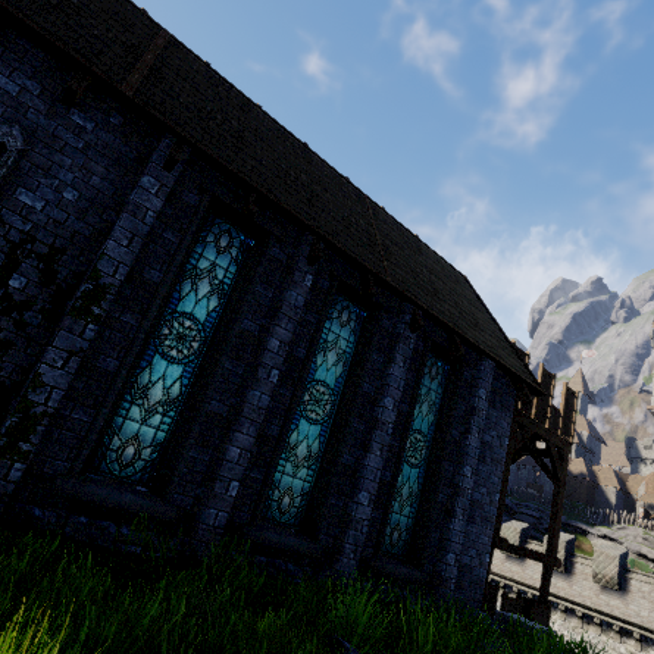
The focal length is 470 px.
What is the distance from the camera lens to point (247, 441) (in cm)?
787

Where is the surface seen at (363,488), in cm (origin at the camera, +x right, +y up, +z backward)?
(72, -316, -928)

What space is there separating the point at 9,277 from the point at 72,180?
1707mm

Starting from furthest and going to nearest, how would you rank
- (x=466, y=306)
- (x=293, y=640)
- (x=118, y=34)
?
1. (x=466, y=306)
2. (x=118, y=34)
3. (x=293, y=640)

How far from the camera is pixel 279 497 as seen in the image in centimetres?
867

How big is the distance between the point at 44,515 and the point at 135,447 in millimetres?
1433

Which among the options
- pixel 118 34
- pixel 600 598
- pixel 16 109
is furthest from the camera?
pixel 600 598

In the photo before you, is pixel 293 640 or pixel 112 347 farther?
pixel 112 347

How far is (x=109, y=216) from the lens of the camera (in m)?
7.26

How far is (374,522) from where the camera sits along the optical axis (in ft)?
31.7

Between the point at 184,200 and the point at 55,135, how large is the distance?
79.2 inches

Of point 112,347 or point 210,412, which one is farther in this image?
point 210,412

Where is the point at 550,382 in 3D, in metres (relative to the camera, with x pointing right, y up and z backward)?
(8.72, -2.17, -18.39)

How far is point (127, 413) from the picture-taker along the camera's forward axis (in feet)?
23.6

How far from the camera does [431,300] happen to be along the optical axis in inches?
448

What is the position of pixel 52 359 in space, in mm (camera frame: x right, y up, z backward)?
(-3645, -427, -6263)

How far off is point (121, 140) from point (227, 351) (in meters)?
3.80

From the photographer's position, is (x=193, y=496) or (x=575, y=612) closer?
(x=193, y=496)

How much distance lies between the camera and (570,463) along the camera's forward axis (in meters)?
75.2

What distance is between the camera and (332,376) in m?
9.66

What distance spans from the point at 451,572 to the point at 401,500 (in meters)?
1.96

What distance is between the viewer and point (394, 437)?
10.2 metres

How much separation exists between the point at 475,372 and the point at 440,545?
422 cm
